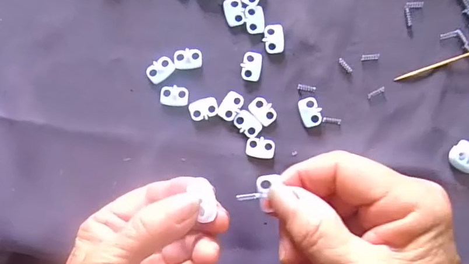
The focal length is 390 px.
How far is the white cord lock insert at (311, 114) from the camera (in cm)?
25.9
